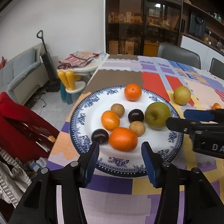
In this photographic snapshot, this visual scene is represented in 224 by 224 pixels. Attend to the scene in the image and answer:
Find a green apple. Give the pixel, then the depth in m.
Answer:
(158, 115), 0.157 m

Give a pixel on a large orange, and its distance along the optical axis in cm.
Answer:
(123, 141), 13.6 cm

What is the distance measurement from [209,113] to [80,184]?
0.188 metres

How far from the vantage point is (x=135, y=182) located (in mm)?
124

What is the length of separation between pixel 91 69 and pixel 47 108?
2.884 ft

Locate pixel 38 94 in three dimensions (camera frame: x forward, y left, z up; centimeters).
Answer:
(164.0, 140.2, 34.6)

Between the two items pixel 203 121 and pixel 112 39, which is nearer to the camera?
pixel 203 121

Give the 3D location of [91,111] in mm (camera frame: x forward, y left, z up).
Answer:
(216, 41, 0)

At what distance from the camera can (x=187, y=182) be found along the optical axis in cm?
5.0

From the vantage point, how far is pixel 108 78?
0.336m

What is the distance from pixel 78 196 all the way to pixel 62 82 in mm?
1255

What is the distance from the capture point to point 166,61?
0.511 meters

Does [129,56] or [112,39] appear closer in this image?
[129,56]

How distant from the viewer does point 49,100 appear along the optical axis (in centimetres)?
148.3

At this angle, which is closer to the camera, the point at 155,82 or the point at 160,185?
the point at 160,185

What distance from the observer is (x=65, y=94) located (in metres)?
1.317

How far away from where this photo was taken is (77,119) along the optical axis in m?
0.194

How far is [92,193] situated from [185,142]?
0.182 meters

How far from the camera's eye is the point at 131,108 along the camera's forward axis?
0.741 feet
